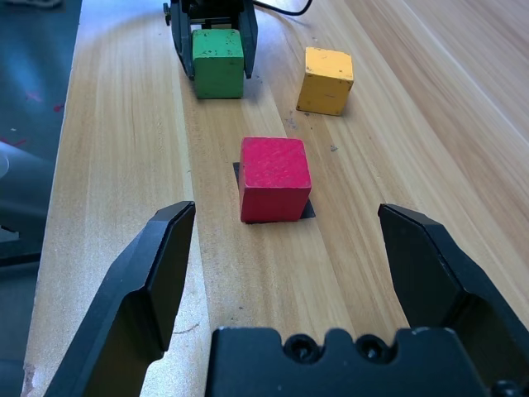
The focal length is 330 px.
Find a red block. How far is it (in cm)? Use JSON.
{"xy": [273, 177], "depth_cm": 19.3}
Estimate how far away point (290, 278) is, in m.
0.201
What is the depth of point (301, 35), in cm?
36.0
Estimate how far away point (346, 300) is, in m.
0.196
